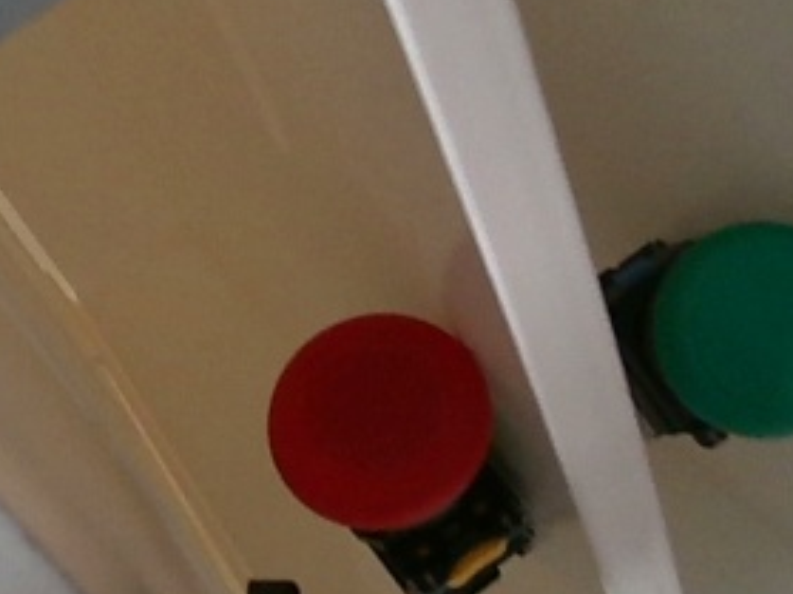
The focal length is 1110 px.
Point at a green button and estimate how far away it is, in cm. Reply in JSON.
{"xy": [763, 311], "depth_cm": 19.7}
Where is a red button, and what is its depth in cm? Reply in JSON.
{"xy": [382, 410], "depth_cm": 19.0}
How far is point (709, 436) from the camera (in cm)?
21.2
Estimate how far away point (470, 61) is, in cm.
10.7
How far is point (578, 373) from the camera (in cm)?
14.0
